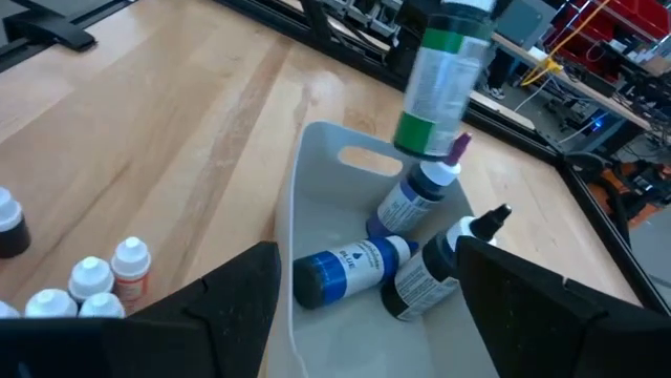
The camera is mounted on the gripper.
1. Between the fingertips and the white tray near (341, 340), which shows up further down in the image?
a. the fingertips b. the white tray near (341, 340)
b
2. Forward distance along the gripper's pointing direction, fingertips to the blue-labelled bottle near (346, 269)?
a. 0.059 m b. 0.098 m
b
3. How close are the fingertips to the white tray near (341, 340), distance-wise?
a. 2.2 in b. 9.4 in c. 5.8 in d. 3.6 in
c
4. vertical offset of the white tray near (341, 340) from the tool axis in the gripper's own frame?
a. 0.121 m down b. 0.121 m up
a
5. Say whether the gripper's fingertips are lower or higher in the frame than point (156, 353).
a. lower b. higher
b
